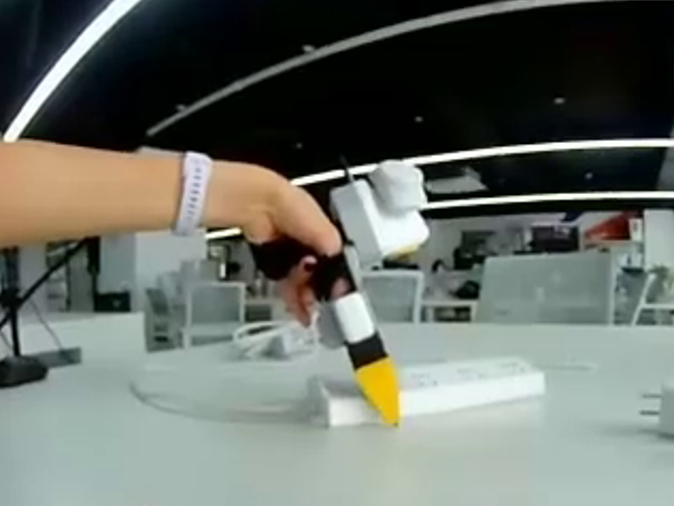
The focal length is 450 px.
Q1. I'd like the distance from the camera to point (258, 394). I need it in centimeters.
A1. ~46.1 cm

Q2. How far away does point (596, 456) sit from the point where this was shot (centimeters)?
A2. ~22.5 cm

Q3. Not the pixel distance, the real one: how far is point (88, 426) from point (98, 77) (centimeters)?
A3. ~424.3 cm

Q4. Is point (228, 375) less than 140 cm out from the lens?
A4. Yes

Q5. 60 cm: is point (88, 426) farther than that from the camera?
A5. No

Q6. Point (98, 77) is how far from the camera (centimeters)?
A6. ~355.8 cm

